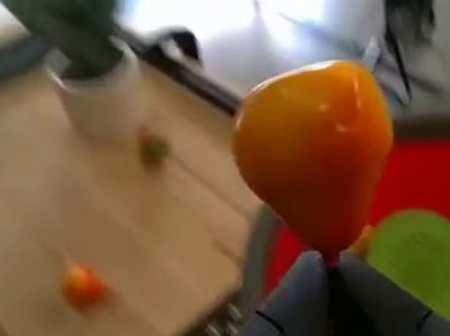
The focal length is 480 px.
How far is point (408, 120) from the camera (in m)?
0.256
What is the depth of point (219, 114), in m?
0.592
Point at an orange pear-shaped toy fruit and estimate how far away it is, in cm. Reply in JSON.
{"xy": [314, 154], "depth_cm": 7.7}
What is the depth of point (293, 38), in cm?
220.7
